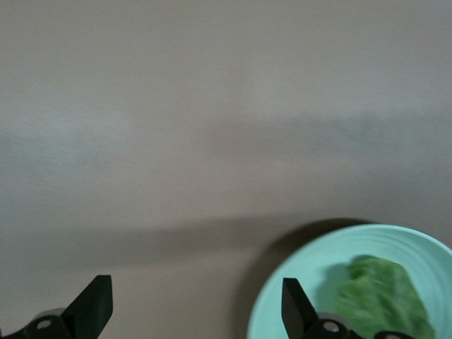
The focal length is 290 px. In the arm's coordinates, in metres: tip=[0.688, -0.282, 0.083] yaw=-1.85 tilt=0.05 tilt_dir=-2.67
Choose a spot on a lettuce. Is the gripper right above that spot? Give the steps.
Lettuce: pixel (378, 300)
Where the gripper would land: (200, 243)
Error right in the image ≈ 0.153 m
Error up in the image ≈ -0.053 m
Image right, in the arm's axes = (cos(yaw), sin(yaw)) = (cos(-1.85), sin(-1.85)) = (-0.276, -0.961)
Image up, in the arm's axes = (-sin(yaw), cos(yaw)) = (0.961, -0.276)
Move = error right * image right + error up * image up = 0.153 * (-0.276, -0.961) + (-0.053) * (0.961, -0.276) = (-0.093, -0.132) m
Target = tip + move = (0.688, -0.282) + (-0.093, -0.132) = (0.595, -0.414) m
Distance to move = sqrt((-0.093)^2 + (-0.132)^2) = 0.161 m
Lined up (within 0.02 m)? 0.161 >= 0.02, so no
